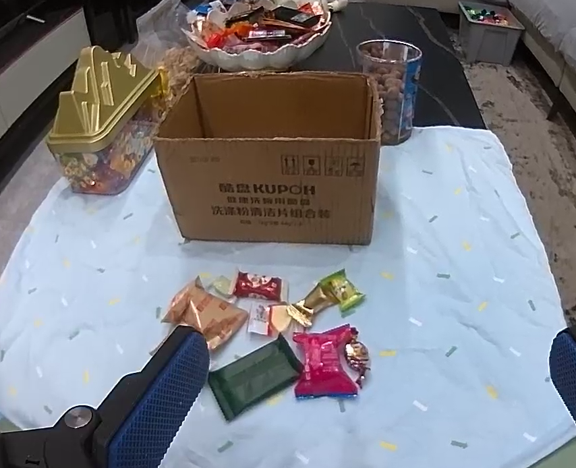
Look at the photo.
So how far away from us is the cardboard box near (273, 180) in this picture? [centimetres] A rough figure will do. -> 42 cm.
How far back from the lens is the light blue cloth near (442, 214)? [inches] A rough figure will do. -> 20 in.
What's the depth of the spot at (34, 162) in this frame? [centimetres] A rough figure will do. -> 143 cm.
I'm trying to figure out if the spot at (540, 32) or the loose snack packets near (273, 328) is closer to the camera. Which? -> The loose snack packets near (273, 328).
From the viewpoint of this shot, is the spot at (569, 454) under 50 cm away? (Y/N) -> Y.
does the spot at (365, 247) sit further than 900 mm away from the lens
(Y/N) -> N.
